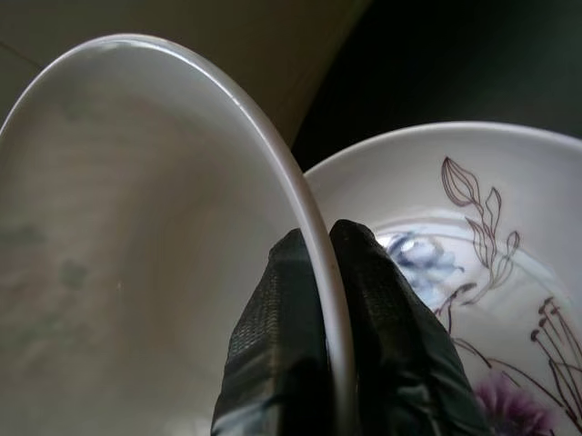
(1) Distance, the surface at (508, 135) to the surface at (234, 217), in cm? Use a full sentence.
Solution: The Euclidean distance from the surface at (508, 135) to the surface at (234, 217) measures 9.6 centimetres.
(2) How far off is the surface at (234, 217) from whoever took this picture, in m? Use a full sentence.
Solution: The surface at (234, 217) sits 0.117 metres from the camera.
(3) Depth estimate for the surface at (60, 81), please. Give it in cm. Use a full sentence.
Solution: Relative to the camera, the surface at (60, 81) sits at a depth of 10.3 centimetres.
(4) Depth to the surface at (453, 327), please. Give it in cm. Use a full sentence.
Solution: The estimated depth of the surface at (453, 327) from the camera is 12.6 centimetres.
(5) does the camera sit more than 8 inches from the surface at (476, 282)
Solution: no
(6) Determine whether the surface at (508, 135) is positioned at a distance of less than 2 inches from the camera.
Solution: no
